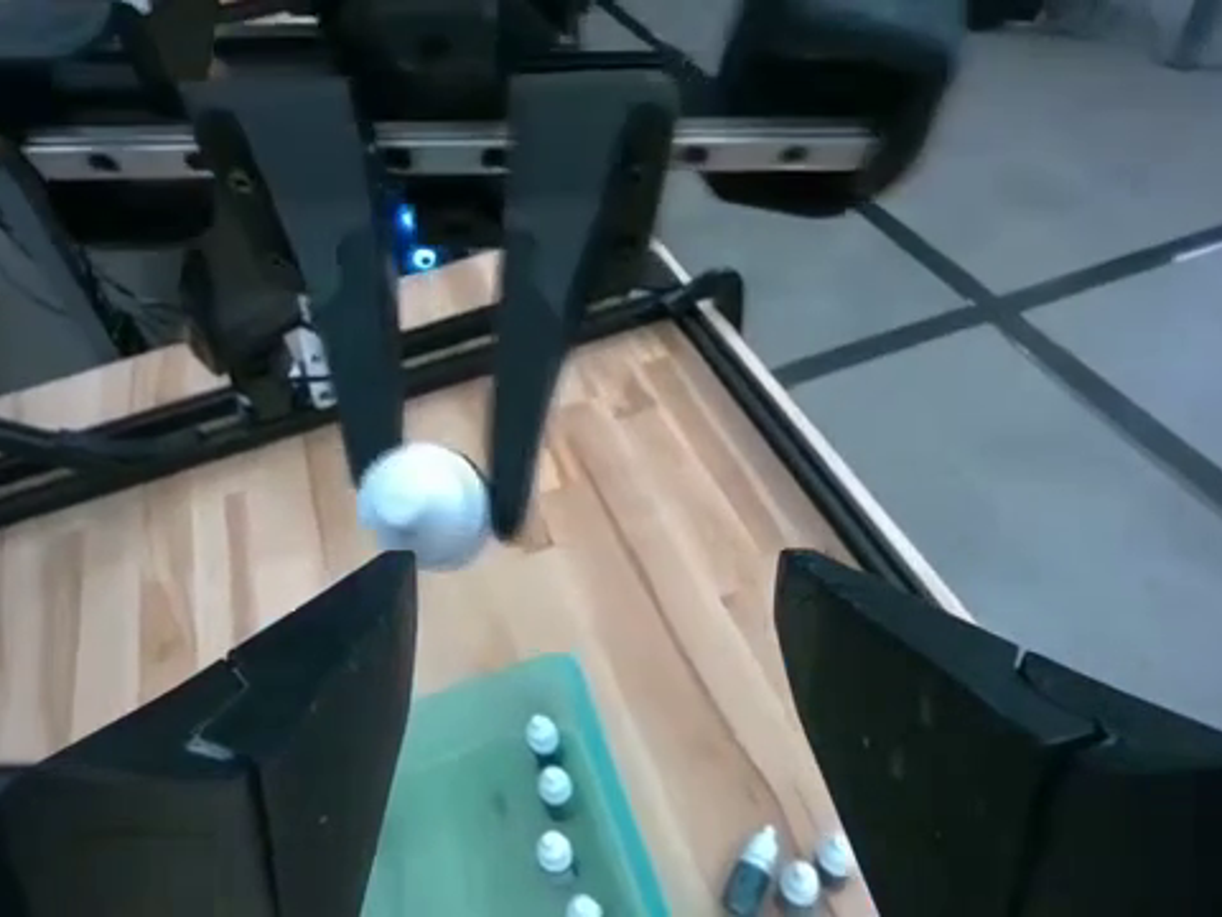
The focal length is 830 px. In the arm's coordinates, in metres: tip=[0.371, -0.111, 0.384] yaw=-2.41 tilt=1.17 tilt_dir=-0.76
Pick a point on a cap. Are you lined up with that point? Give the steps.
Cap: at (426, 500)
Where the gripper would land if it went straight down: below the picture
Error right in the picture ≈ -0.023 m
Error up in the picture ≈ 0.010 m
Picture right, in the arm's axes = (cos(yaw), sin(yaw)) = (cos(-2.41), sin(-2.41)) = (-0.744, -0.668)
Picture up, in the arm's axes = (-sin(yaw), cos(yaw)) = (0.668, -0.744)
Move = error right × picture right + error up × picture up = -0.023 × (-0.744, -0.668) + 0.010 × (0.668, -0.744) = (0.024, 0.008) m
Goal = tip + move = (0.371, -0.111) + (0.024, 0.008) = (0.395, -0.103) m
Distance to move = √(0.024² + 0.008²) = 0.025 m
Lined up (within 0.02 m)? 0.025 ≥ 0.02, so no
